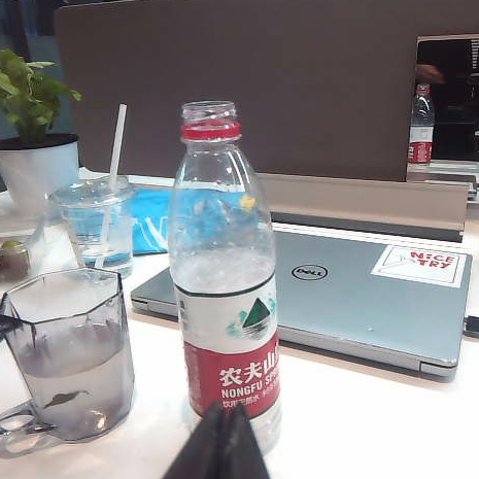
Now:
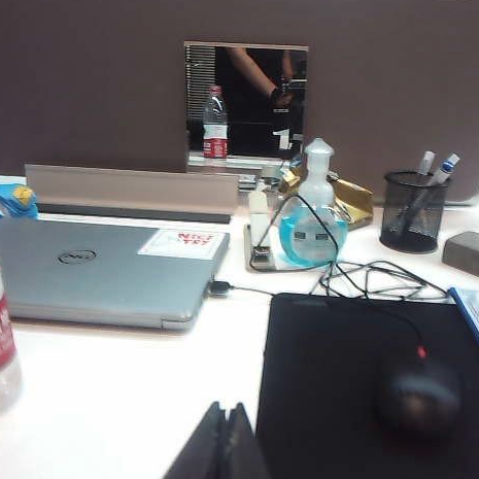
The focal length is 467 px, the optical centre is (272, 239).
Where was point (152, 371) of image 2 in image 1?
[420, 427]
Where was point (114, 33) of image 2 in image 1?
[341, 36]
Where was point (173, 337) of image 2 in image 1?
[435, 384]
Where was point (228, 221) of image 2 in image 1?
[459, 239]
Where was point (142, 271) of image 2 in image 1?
[382, 296]
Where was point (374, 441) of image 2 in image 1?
out of view
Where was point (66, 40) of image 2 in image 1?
[292, 48]
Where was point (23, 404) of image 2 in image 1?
[283, 443]
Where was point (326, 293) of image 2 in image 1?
out of view
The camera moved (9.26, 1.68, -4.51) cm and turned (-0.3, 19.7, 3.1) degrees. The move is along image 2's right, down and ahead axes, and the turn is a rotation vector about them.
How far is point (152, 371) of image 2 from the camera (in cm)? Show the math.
Match in image 1: (420, 427)
Lens distortion: small
Corrected for the turn = (420, 427) rotated by (0.3, -19.7, -3.1) degrees = (264, 411)
Disparity in x = 264 - 152 = 112 px
Pixels from centre = 264 - 272 = -8 px
Depth = (focal length * move right - pixels from centre * move ahead) / disparity = (467 * 9.26 - (-8) * (-4.51)) / 112 = (4324.42 - 36.08) / 112 = 4288.34 / 112 = 38.3 cm
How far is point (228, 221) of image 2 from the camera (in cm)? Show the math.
Match in image 1: (459, 239)
Lens distortion: small
Corrected for the turn = (459, 239) rotated by (0.3, -19.7, -3.1) degrees = (289, 231)
Disparity in x = 289 - 228 = 61 px
Pixels from centre = 289 - 272 = 17 px
Depth = (focal length * move right - pixels from centre * move ahead) / disparity = (467 * 9.26 - 17 * (-4.51)) / 61 = (4324.42 - (-76.67)) / 61 = 4401.09 / 61 = 72.1 cm
